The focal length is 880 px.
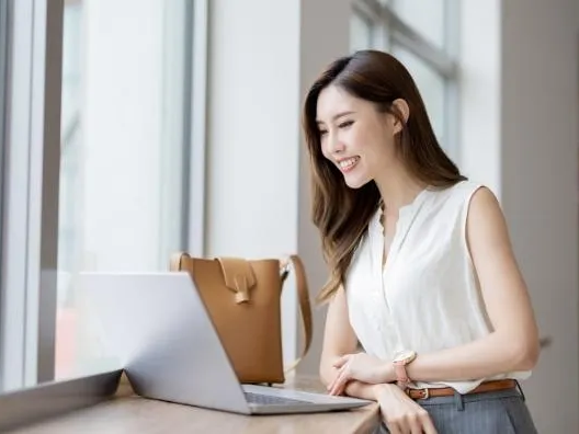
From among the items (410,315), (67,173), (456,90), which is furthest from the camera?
(456,90)

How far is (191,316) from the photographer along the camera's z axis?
3.85 feet

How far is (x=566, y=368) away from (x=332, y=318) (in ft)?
10.3

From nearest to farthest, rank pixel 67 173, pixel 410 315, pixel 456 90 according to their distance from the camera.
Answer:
pixel 410 315, pixel 67 173, pixel 456 90

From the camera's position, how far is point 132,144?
2.02 m

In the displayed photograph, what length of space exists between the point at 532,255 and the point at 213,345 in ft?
9.78

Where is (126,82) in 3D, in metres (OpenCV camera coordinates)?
(-0.38, -0.31, 2.01)

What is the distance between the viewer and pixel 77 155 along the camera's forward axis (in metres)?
1.82

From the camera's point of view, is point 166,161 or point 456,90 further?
point 456,90

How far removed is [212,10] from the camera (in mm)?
2069

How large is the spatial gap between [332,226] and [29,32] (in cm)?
63

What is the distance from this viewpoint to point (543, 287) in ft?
13.2

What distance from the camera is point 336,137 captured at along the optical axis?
4.89 ft

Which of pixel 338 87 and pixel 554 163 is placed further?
pixel 554 163

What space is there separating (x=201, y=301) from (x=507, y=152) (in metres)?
2.83

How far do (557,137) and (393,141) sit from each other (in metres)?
3.02

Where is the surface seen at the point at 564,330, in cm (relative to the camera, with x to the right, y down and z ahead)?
(136, 56, 436)

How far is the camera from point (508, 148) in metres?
3.76

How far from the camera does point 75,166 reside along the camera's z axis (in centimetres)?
181

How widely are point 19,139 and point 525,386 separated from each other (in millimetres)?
2945

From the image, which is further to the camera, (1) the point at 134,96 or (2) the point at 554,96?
(2) the point at 554,96

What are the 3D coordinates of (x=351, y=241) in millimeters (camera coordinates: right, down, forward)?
(111, 44, 1576)

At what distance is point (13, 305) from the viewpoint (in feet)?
4.51
